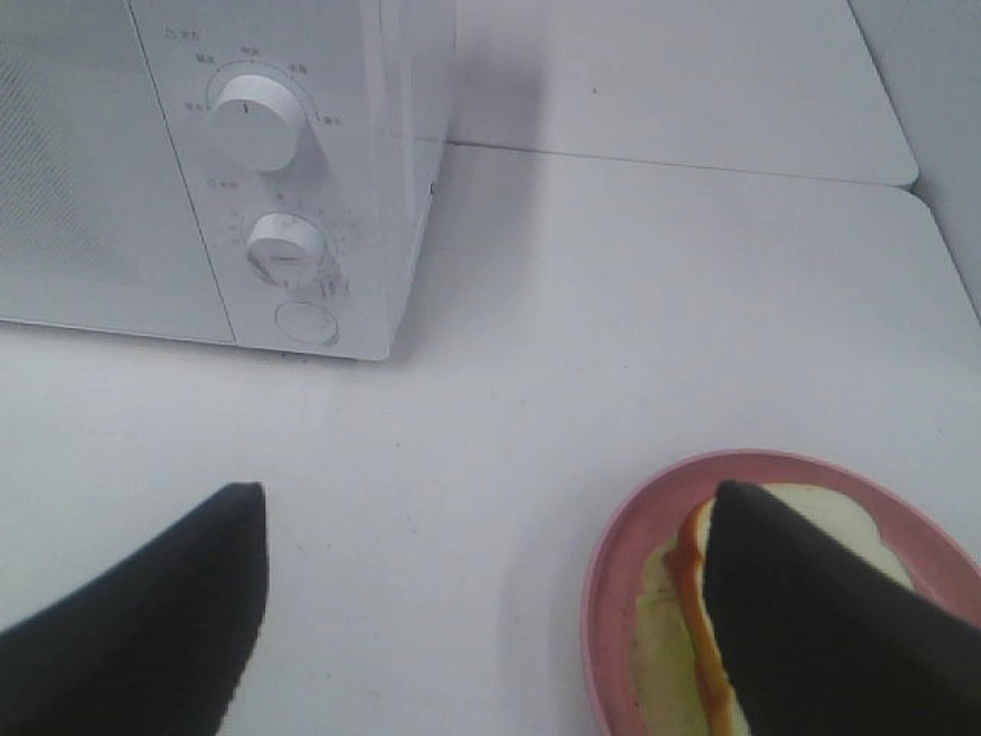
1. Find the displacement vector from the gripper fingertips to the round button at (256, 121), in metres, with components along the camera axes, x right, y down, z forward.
(-0.096, -0.121, 0.197)
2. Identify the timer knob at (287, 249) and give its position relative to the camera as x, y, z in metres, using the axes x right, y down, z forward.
(-0.098, -0.043, 0.371)
